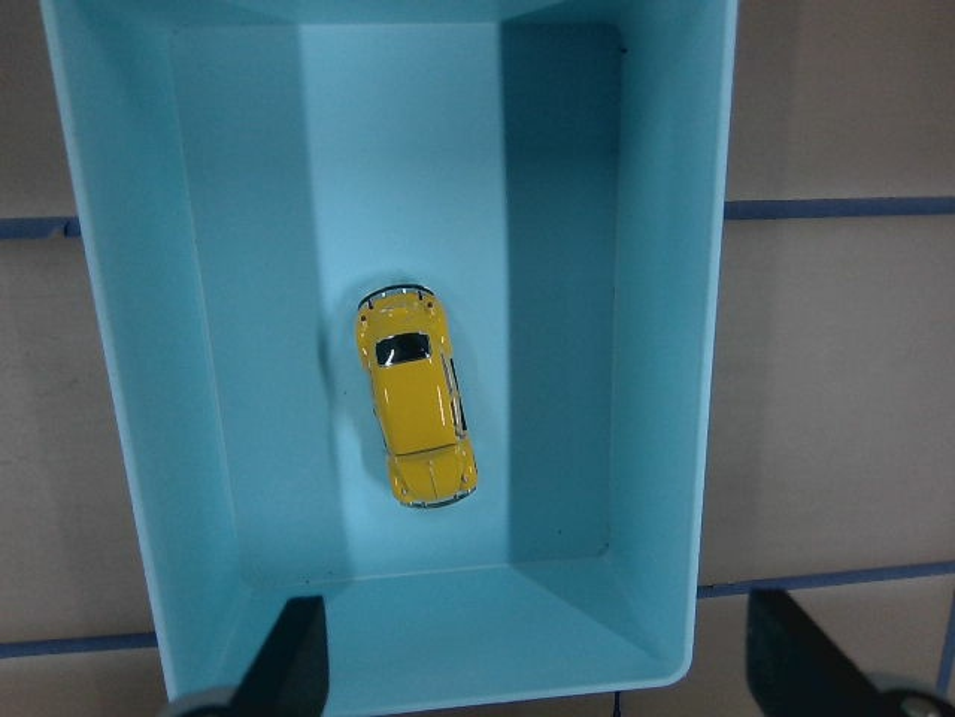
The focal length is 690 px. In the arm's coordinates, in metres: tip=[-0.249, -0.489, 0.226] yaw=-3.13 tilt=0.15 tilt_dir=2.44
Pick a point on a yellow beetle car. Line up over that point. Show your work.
Yellow beetle car: at (403, 336)
Going straight down, the gripper lands at: (460, 393)
Gap right in the image ≈ -0.027 m
Gap up in the image ≈ 0.031 m
Image right, in the arm's axes = (cos(yaw), sin(yaw)) = (cos(-3.13), sin(-3.13)) = (-1.000, -0.012)
Image up, in the arm's axes = (-sin(yaw), cos(yaw)) = (0.012, -1.000)
Move = gap right * image right + gap up * image up = -0.027 * (-1.000, -0.012) + 0.031 * (0.012, -1.000) = (0.027, -0.031) m
Goal = tip + move = (-0.249, -0.489) + (0.027, -0.031) = (-0.222, -0.520) m
Length of the move = sqrt(0.027^2 + (-0.031)^2) = 0.041 m
Lined up before the move (within 0.02 m)? 0.041 >= 0.02, so no
